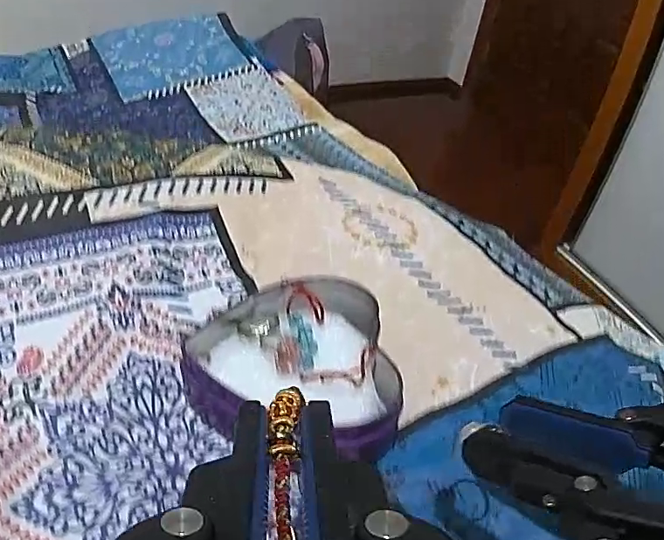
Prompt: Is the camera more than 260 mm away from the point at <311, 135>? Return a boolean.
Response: True

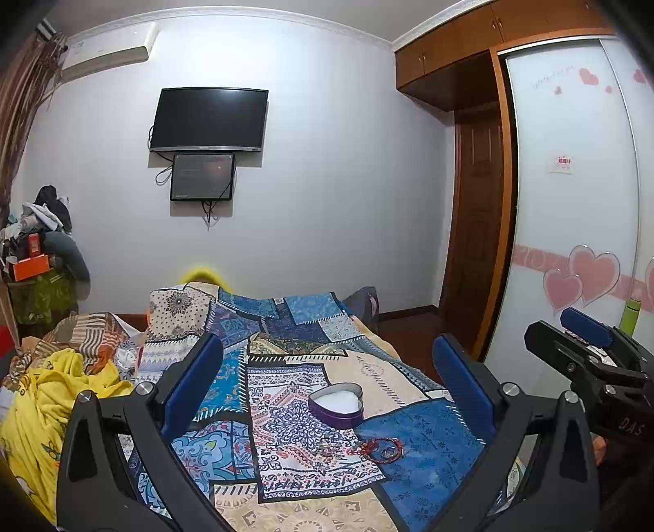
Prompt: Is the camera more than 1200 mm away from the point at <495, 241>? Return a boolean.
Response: True

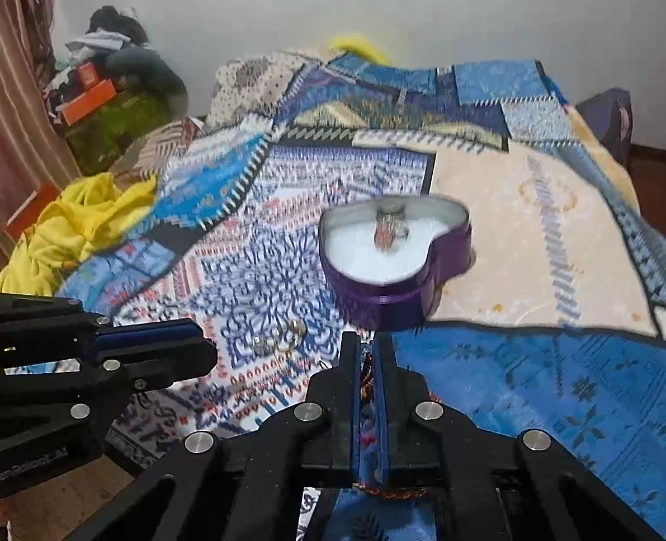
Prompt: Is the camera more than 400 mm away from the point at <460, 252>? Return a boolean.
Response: False

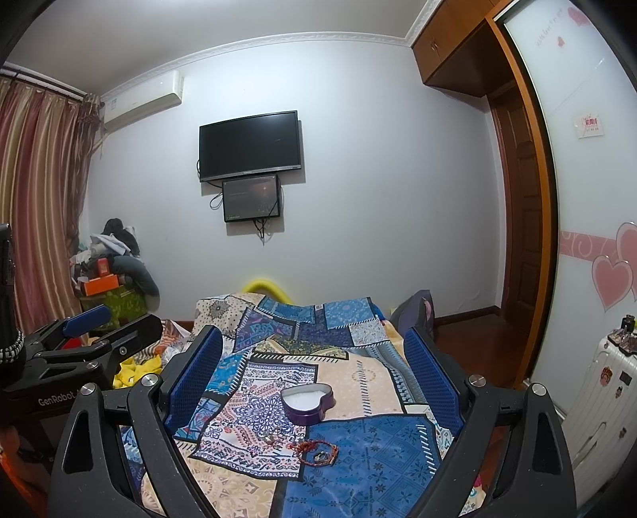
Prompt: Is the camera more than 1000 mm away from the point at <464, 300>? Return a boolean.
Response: True

